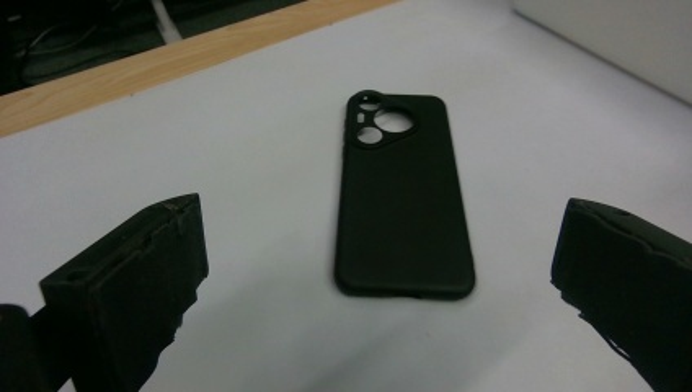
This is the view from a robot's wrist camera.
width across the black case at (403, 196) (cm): 7.6
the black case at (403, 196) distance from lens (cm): 22.2
